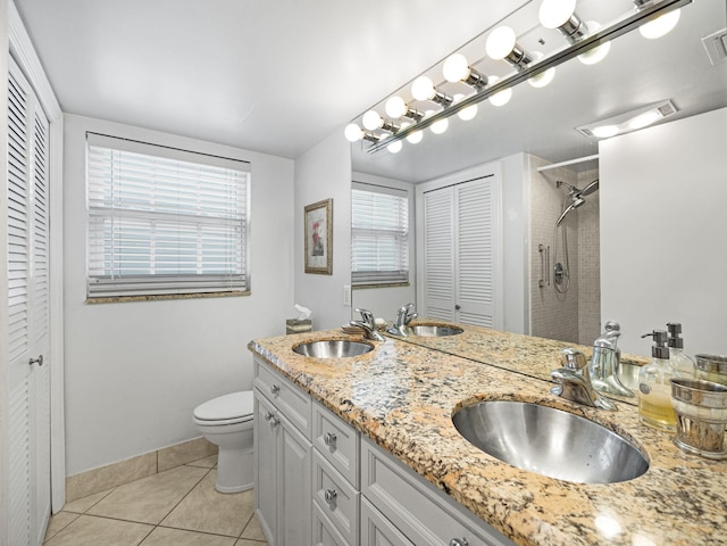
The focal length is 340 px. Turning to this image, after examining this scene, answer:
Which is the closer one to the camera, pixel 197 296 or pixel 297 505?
pixel 297 505

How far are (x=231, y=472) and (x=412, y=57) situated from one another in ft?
8.10

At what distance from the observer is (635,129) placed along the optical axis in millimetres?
966

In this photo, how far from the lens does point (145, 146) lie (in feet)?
7.43

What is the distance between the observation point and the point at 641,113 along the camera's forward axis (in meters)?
0.95

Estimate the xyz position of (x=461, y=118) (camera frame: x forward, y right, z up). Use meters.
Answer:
(1.53, 0.44, 0.69)

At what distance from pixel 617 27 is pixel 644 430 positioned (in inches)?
44.8

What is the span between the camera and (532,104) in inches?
49.3

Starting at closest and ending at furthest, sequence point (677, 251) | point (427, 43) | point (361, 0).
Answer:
1. point (677, 251)
2. point (361, 0)
3. point (427, 43)

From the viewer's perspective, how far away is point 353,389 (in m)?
1.08

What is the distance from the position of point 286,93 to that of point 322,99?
0.19 m

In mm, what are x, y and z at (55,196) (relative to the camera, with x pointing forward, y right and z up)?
(1916, -1743, 433)

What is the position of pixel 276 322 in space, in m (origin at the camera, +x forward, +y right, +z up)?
(2.80, -0.72, -0.41)

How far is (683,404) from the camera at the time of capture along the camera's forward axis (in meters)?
0.71

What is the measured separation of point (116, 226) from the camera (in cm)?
219

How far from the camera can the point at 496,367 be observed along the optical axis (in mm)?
1252

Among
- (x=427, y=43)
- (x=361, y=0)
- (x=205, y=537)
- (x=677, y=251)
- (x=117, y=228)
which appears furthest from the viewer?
(x=117, y=228)

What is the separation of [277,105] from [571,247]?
66.4 inches

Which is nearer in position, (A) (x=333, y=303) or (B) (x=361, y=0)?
(B) (x=361, y=0)

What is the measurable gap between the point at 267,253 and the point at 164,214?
765 millimetres

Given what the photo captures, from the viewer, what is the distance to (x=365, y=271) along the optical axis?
2037 millimetres

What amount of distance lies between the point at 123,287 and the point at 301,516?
183cm

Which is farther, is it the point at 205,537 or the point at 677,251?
the point at 205,537
